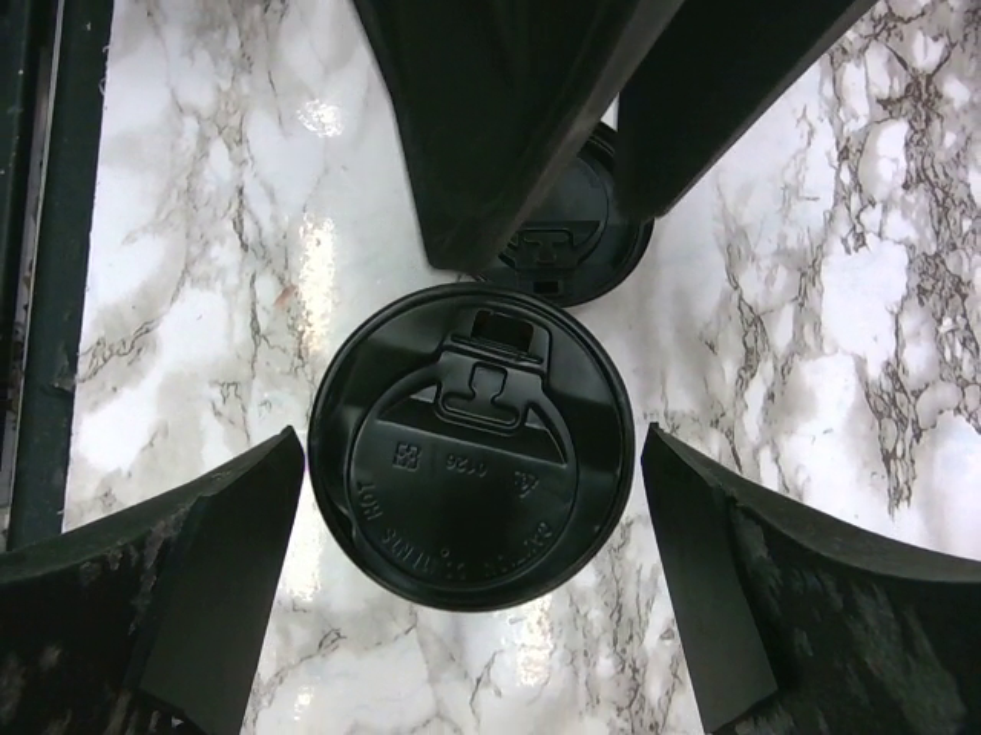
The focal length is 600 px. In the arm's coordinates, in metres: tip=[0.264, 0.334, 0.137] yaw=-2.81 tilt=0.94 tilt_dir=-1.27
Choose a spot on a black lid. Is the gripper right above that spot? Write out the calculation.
Black lid: at (471, 424)
Going straight down, the gripper lands at: (469, 448)
Offset right in the picture ~ 0.001 m
Offset up in the picture ~ 0.005 m
Picture right, in the arm's axes = (cos(yaw), sin(yaw)) = (cos(-2.81), sin(-2.81)) = (-0.946, -0.326)
Picture up, in the arm's axes = (-sin(yaw), cos(yaw)) = (0.326, -0.946)
Move = offset right * picture right + offset up * picture up = 0.001 * (-0.946, -0.326) + 0.005 * (0.326, -0.946) = (0.001, -0.005) m
New position = tip + move = (0.264, 0.334) + (0.001, -0.005) = (0.265, 0.329) m
Length of the move = sqrt(0.001**2 + (-0.005)**2) = 0.005 m
Lined up (within 0.02 m)? 0.005 < 0.02, so yes
